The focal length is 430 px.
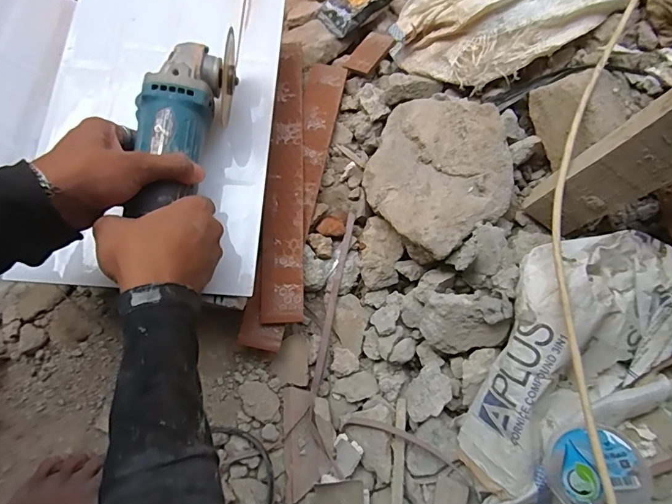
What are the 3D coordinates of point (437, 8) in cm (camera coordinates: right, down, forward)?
(12.9, -30.9, 54.2)

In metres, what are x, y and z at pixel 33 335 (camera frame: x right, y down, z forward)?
(-0.356, 0.099, 0.507)

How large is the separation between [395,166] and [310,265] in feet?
0.530

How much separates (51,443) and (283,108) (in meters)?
0.496

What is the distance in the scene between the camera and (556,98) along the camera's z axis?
19.03 inches

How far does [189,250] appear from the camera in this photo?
1.165ft

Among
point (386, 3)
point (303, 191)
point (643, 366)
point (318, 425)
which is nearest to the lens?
point (643, 366)

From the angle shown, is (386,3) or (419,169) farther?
(386,3)

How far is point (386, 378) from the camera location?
497 mm

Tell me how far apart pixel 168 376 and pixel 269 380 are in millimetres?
240

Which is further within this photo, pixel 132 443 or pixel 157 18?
pixel 157 18

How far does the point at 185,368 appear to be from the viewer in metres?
0.312

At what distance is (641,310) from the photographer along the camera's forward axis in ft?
1.343

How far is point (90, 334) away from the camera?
524mm

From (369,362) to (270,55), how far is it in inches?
15.51

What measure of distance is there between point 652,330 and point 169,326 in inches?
17.11

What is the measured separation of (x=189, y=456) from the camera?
290 mm

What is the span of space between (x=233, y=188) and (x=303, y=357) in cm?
22.0

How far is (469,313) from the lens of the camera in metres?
0.443

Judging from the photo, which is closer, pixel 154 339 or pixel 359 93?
pixel 154 339

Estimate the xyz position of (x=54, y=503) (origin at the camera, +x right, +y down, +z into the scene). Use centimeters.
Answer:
(-29.9, 26.7, 45.3)

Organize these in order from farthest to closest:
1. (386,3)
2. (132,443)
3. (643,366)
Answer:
1. (386,3)
2. (643,366)
3. (132,443)

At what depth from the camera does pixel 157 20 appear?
526mm
